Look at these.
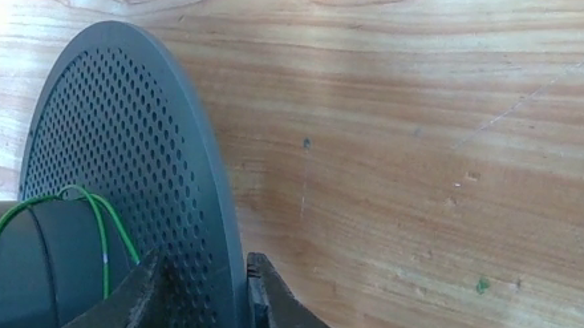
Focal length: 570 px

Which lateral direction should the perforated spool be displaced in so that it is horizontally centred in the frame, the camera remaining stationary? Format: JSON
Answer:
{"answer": "right"}
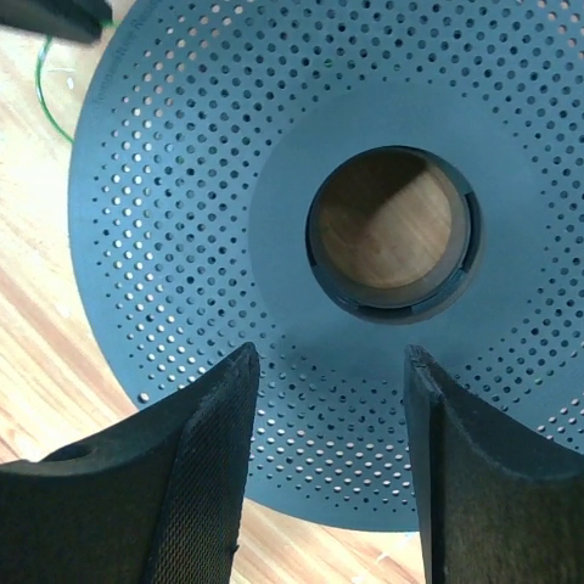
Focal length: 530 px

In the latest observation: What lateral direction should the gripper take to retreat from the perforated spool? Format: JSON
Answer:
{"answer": "left"}
